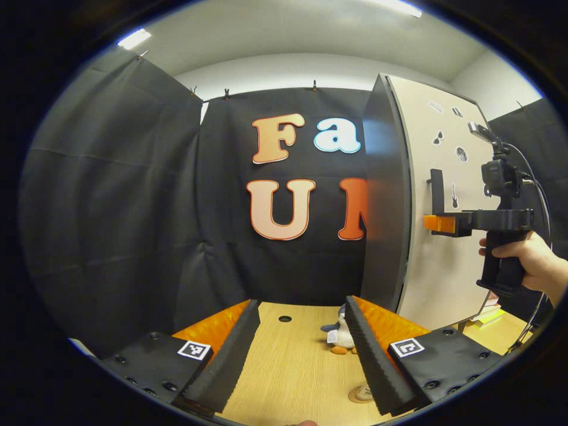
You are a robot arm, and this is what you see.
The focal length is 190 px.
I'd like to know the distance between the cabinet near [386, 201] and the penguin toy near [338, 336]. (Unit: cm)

51.5 centimetres

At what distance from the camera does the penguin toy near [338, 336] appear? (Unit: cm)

48.6 centimetres

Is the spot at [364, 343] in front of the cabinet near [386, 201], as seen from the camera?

yes

